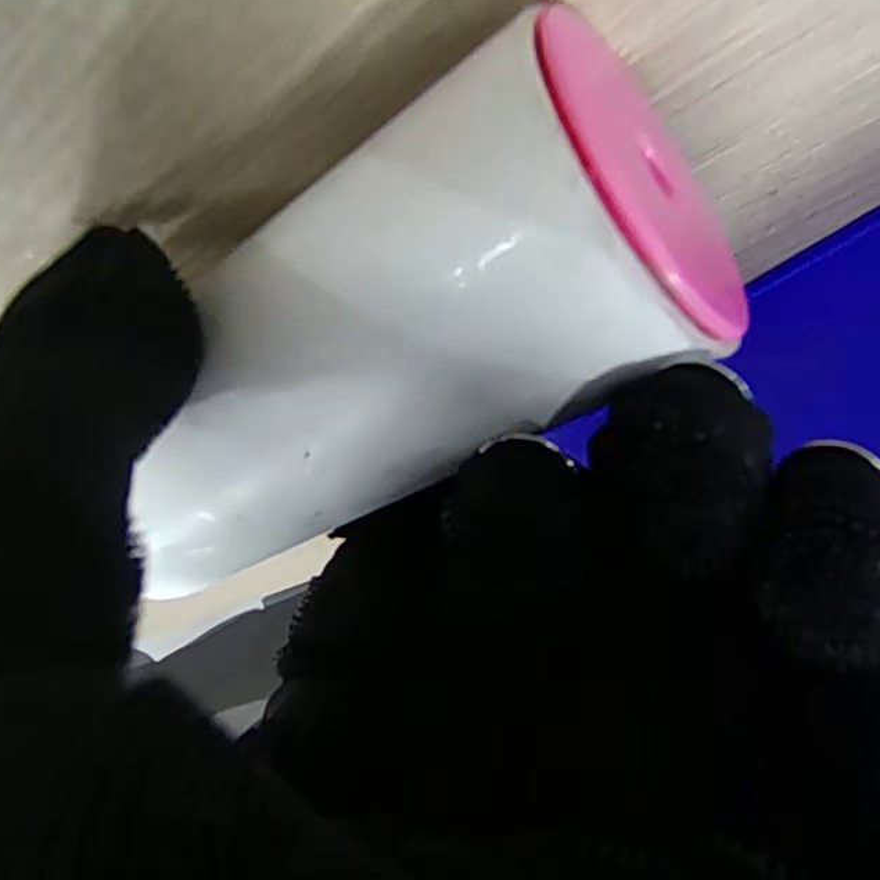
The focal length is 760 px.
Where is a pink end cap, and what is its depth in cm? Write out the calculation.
Position in the image: (635, 164)
Opposite edges: (543, 8), (738, 340)
Apparent size = √((738 - 543)² + (340 - 8)²) = 385 px
True size ≈ 4.3 cm
Distance from the camera = focal length × true size / apparent size = 760 × 4.3 / 385 = 8.5 cm
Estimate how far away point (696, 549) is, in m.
0.088
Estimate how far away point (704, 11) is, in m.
0.089
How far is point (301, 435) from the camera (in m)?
0.097
